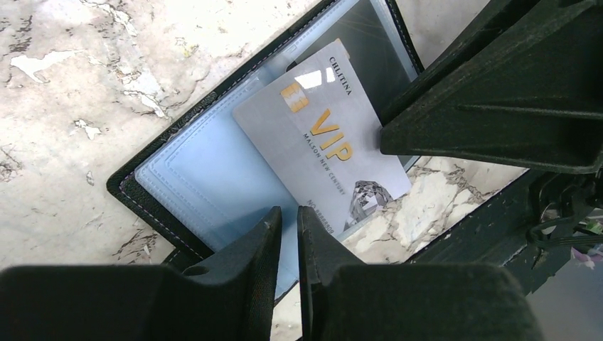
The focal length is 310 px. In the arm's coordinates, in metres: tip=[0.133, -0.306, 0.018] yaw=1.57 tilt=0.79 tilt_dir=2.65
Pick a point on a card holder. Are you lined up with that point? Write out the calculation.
Card holder: at (172, 193)
Where the gripper would land, going straight down: (281, 206)
Offset right in the picture ~ -0.051 m
Offset up in the picture ~ 0.014 m
Picture right, in the arm's axes = (cos(yaw), sin(yaw)) = (cos(1.57), sin(1.57)) = (0.001, 1.000)
Picture up, in the arm's axes = (-sin(yaw), cos(yaw)) = (-1.000, 0.001)
Move = offset right * picture right + offset up * picture up = -0.051 * (0.001, 1.000) + 0.014 * (-1.000, 0.001) = (-0.014, -0.051) m
Target = tip + move = (0.133, -0.306) + (-0.014, -0.051) = (0.119, -0.357) m
Length of the move = sqrt((-0.014)**2 + (-0.051)**2) = 0.053 m
Lined up (within 0.02 m)? 0.053 >= 0.02, so no
